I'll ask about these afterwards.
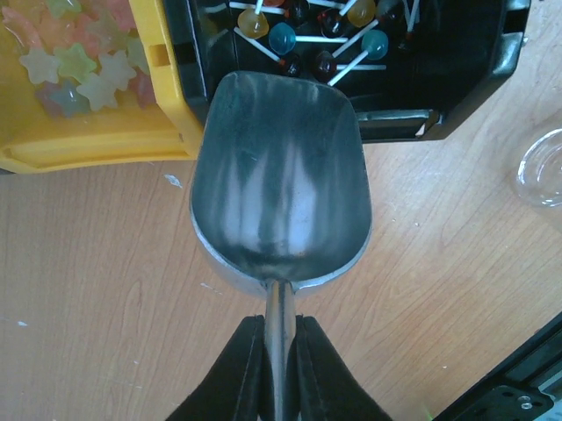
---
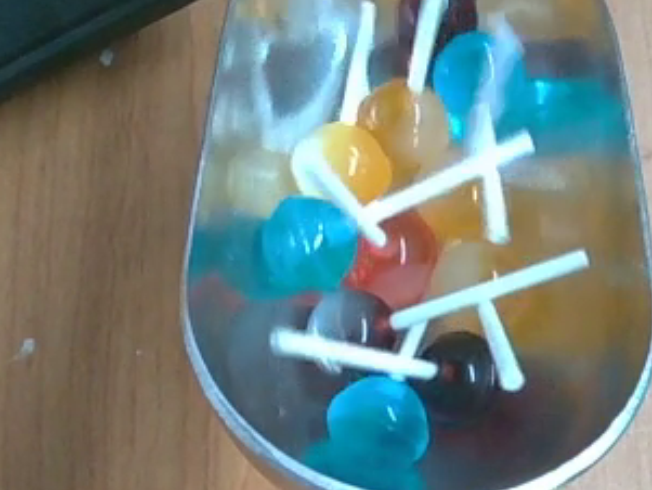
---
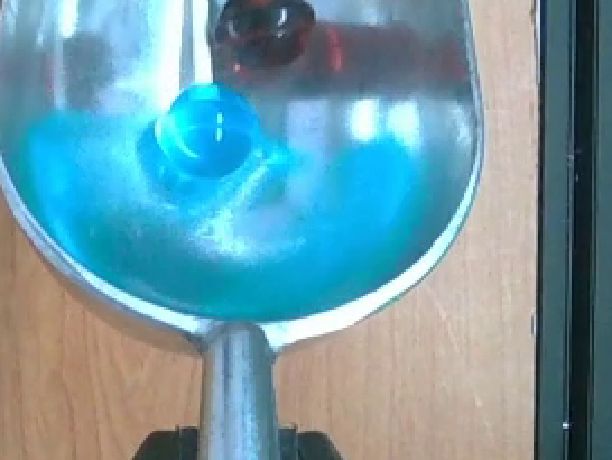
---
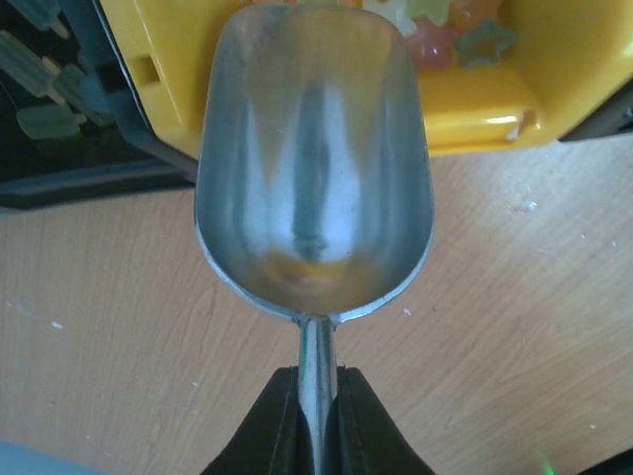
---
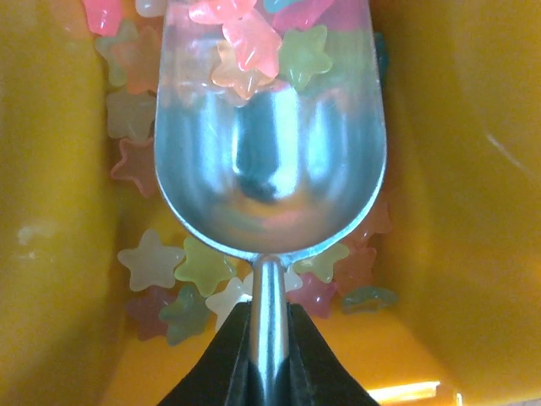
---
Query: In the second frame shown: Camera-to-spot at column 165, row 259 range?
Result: 272 millimeters
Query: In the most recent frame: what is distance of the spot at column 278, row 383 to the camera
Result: 69 millimeters
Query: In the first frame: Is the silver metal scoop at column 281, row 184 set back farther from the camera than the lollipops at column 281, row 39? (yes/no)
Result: no
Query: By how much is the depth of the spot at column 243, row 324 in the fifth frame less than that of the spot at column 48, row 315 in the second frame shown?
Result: 191 millimeters
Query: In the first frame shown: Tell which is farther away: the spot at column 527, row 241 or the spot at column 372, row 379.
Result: the spot at column 372, row 379
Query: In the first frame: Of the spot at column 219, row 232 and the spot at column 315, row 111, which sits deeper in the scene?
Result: the spot at column 315, row 111
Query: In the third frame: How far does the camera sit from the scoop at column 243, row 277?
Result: 104 millimeters
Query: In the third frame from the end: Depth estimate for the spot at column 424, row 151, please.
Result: 115 millimeters
